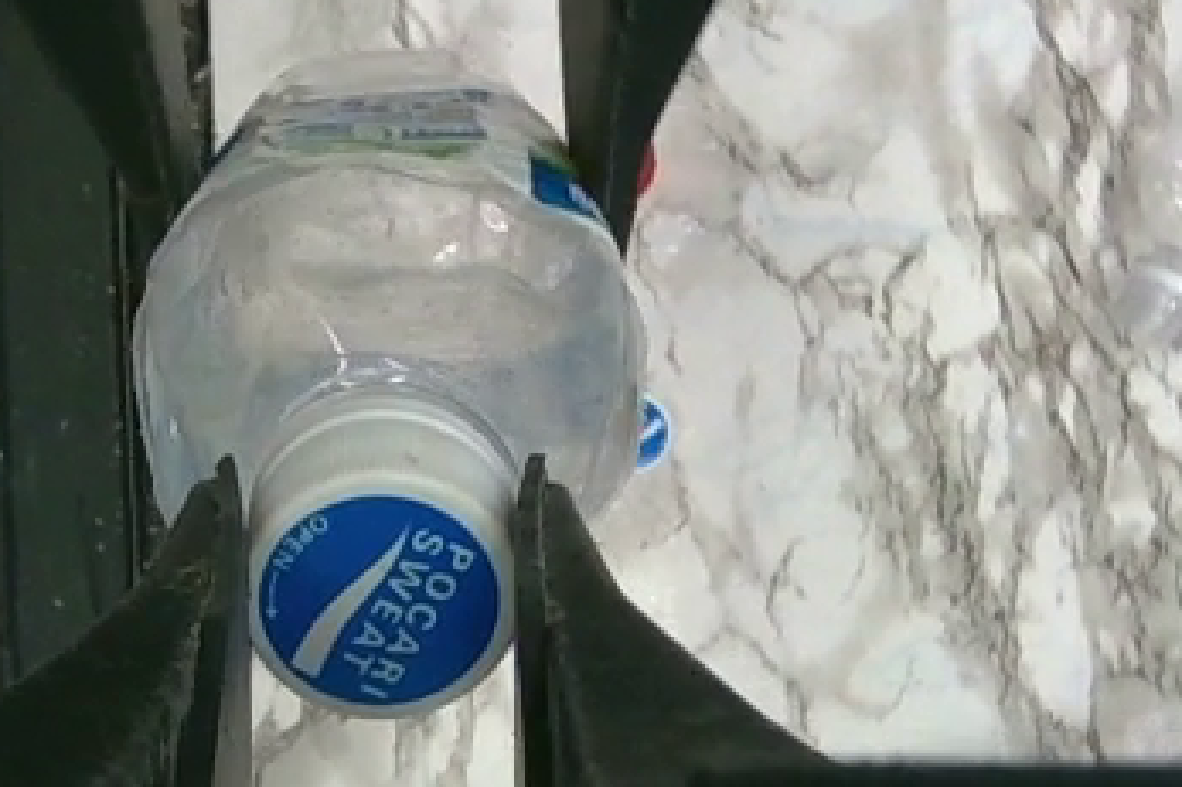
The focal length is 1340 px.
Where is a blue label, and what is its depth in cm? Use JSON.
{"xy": [345, 631], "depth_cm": 9.9}
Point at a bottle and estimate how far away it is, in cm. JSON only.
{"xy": [390, 308], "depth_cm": 16.9}
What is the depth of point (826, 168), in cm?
47.3
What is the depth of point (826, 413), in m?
0.473
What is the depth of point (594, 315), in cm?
18.1
